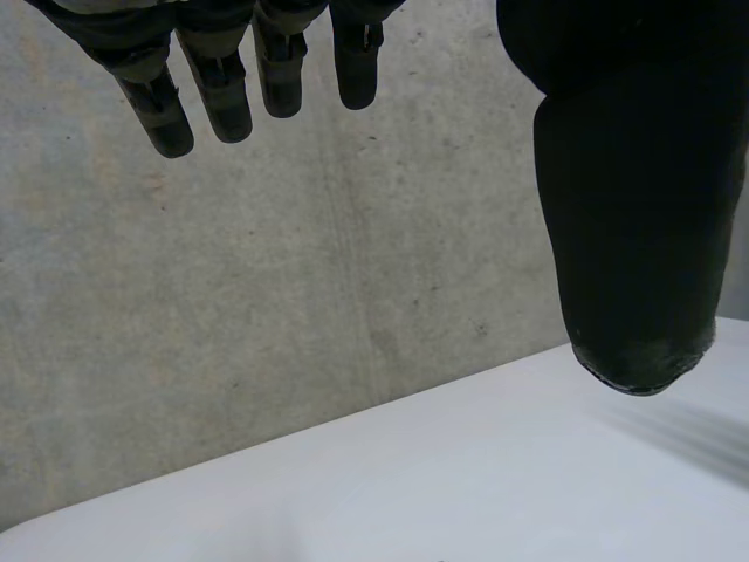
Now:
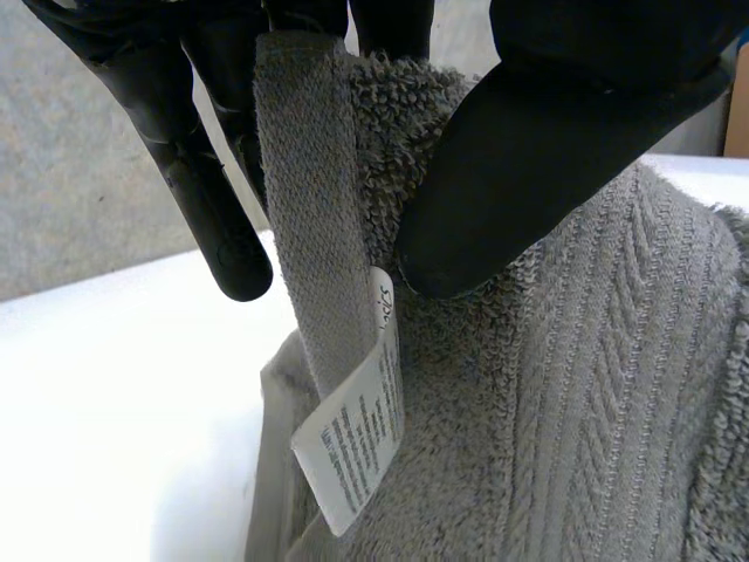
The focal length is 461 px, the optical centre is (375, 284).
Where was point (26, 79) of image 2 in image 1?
[191, 291]
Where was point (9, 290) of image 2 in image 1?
[153, 469]
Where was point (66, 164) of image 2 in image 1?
[212, 357]
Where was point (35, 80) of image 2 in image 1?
[198, 291]
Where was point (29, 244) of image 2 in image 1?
[175, 427]
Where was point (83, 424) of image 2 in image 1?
out of view
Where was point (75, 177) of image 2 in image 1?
[218, 367]
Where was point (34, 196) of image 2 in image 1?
[184, 385]
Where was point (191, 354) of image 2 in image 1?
out of view
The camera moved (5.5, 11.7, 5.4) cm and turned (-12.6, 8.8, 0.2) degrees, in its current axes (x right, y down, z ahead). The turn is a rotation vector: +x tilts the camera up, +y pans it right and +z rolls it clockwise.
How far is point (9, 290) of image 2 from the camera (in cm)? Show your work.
Match in image 1: (153, 469)
Lens distortion: small
With the camera's turn undone = (153, 469) rotated by (12.6, -8.8, -0.2) degrees = (77, 371)
Disparity in y = 371 - 290 = 81 px
Pixels from centre = 371 - 284 = 87 px
Depth = (focal length * move down - pixels from centre * move ahead) / disparity = (461 * 11.7 - 87 * 5.4) / 81 = (5393.7 - 469.8) / 81 = 4923.9 / 81 = 60.8 cm
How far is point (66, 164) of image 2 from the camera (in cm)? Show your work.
Match in image 1: (212, 357)
Lens distortion: small
With the camera's turn undone = (212, 357) rotated by (12.6, -8.8, -0.2) degrees = (129, 257)
Disparity in y = 257 - 164 = 93 px
Pixels from centre = 257 - 284 = -27 px
Depth = (focal length * move down - pixels from centre * move ahead) / disparity = (461 * 11.7 - (-27) * 5.4) / 93 = (5393.7 - (-145.8)) / 93 = 5539.5 / 93 = 59.6 cm
